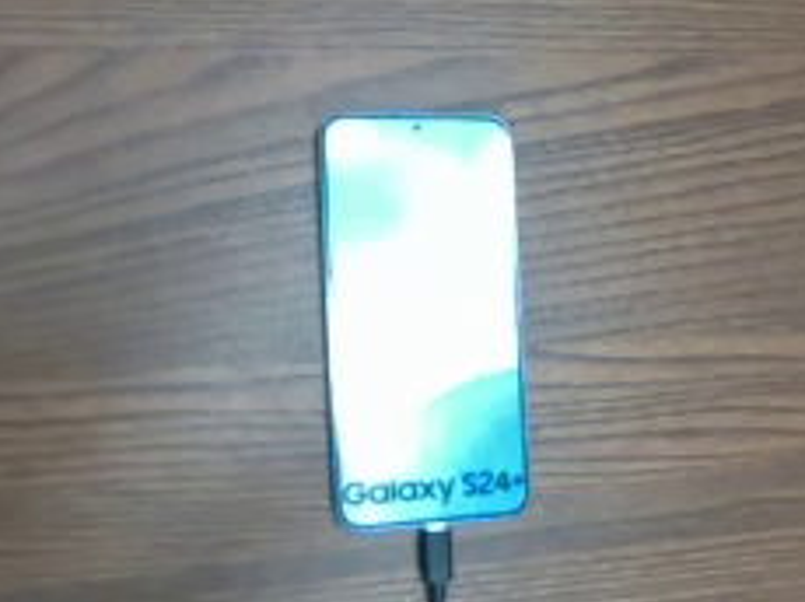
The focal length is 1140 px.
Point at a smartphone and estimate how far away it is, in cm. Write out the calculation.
Location: (418, 169)
Endpoints: (413, 117), (433, 522)
Apparent size = sqrt((433 - 413)^2 + (522 - 117)^2) = 405 px
Real size: about 15.8 cm
Distance = focal length * real size / apparent size = 1140 * 15.8 / 405 = 44.5 cm
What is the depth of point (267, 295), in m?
0.433
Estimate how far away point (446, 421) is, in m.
0.442
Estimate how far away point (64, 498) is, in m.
0.407
